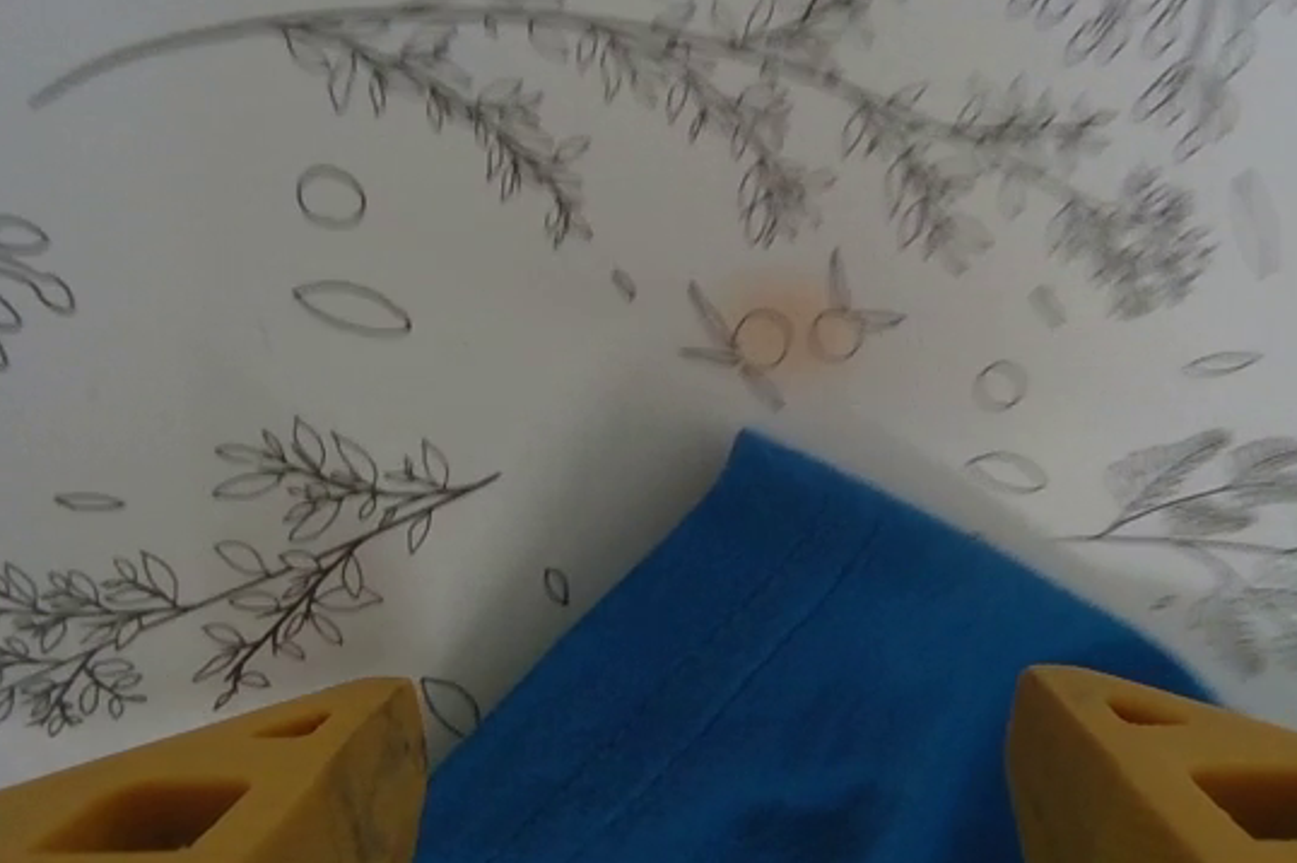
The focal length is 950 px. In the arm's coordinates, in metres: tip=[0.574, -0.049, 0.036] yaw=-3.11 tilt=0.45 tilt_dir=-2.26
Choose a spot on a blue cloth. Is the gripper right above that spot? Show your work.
Blue cloth: at (750, 753)
Where the gripper would land: (679, 666)
Offset right in the picture ≈ 0.008 m
Offset up in the picture ≈ -0.011 m
Picture right, in the arm's axes = (cos(yaw), sin(yaw)) = (cos(-3.11), sin(-3.11)) = (-1.000, -0.032)
Picture up, in the arm's axes = (-sin(yaw), cos(yaw)) = (0.032, -1.000)
Move = offset right · picture right + offset up · picture up = 0.008 · (-1.000, -0.032) + (-0.011) · (0.032, -1.000) = (-0.008, 0.011) m
Target = tip + move = (0.574, -0.049) + (-0.008, 0.011) = (0.566, -0.038) m
Distance to move = √((-0.008)² + 0.011²) = 0.014 m
Lined up (within 0.02 m)? 0.014 < 0.02, so yes
